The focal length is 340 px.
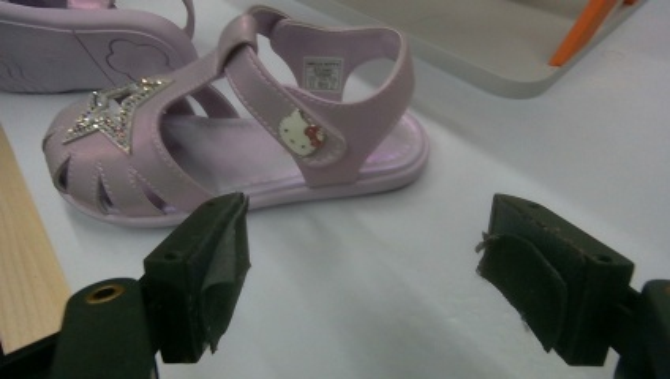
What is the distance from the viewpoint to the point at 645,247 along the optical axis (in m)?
0.146

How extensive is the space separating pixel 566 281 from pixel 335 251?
0.094m

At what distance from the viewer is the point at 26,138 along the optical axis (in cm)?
20.5

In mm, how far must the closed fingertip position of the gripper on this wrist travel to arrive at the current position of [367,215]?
50

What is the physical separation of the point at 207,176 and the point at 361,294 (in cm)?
8.6

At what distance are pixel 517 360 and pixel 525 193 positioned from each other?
79 mm

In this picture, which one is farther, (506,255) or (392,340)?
(392,340)

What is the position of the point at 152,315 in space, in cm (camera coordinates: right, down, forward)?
(-3.4, 2.3, 6.4)

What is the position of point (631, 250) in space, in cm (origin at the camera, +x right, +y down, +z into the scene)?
(12.8, 2.6, 14.6)

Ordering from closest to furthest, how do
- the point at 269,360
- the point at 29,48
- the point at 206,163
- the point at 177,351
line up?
the point at 177,351, the point at 269,360, the point at 206,163, the point at 29,48

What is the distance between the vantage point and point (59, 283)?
0.549 ft

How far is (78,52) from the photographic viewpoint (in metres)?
0.194

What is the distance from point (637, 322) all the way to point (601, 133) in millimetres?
165

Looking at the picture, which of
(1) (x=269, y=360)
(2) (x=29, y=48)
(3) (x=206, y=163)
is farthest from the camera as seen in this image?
(2) (x=29, y=48)

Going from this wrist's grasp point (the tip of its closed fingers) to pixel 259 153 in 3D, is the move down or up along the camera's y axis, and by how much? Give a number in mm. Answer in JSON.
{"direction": "up", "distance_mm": 25}

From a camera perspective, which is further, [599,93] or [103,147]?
[599,93]

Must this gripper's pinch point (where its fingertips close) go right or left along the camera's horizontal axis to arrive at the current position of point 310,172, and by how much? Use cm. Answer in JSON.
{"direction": "left", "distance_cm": 1.8}

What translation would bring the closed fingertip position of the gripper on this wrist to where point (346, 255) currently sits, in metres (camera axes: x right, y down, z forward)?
(-0.003, 0.020, 0.037)

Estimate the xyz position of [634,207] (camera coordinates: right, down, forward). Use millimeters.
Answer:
(140, 8, 158)

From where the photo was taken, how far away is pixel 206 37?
0.268 metres

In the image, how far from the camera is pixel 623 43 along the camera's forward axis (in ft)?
0.781

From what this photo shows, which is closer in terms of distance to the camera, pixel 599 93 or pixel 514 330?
pixel 514 330

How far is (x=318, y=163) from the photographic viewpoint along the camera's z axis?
0.435ft

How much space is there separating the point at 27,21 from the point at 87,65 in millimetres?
31

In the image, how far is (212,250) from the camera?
7.5 cm

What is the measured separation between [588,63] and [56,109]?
350 mm

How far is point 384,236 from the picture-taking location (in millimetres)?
155
